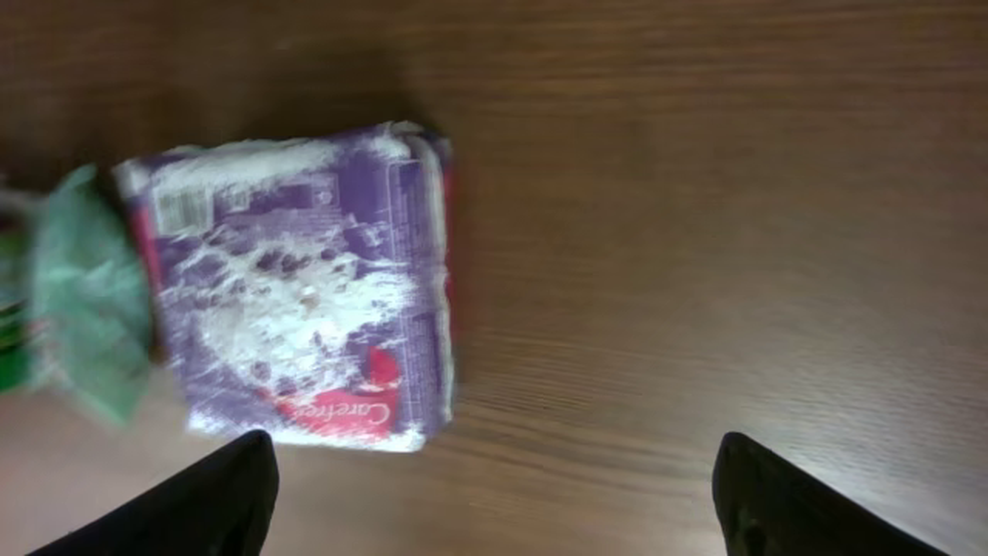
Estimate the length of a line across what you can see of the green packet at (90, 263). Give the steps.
True size: about 12.9 cm
Edge pixels: (90, 166), (90, 408)
Size in the image = 408 - 166 = 242 px
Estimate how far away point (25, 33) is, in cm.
26.0
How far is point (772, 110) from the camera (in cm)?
18.6
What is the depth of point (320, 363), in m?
0.192
